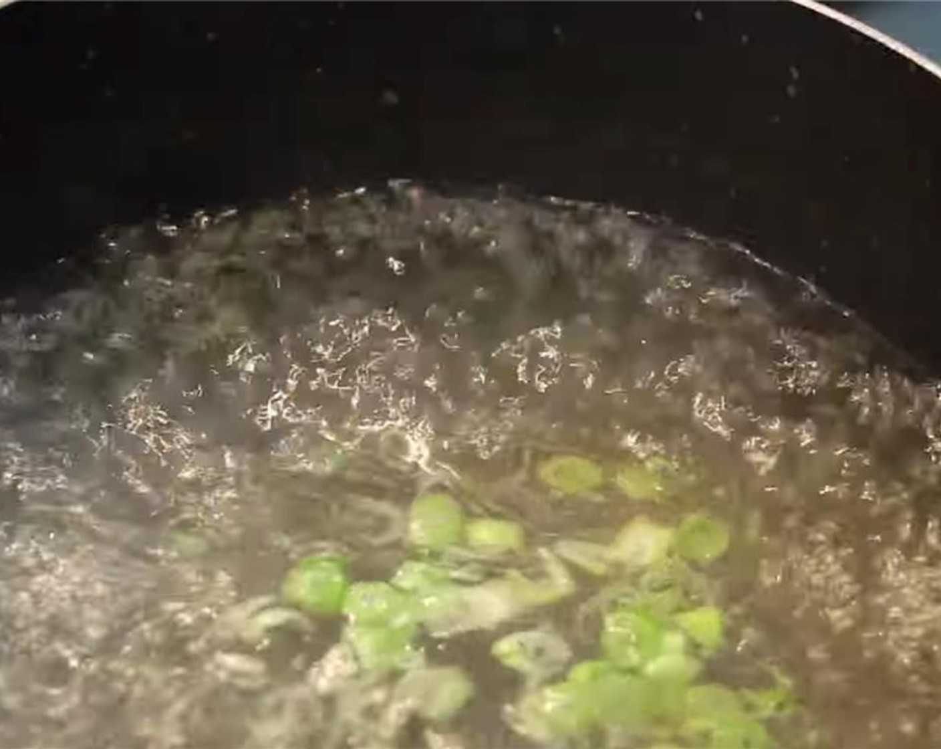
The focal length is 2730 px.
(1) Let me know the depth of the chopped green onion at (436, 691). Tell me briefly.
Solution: Maybe 424 mm.
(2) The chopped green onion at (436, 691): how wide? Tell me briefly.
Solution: Close to 12 mm.
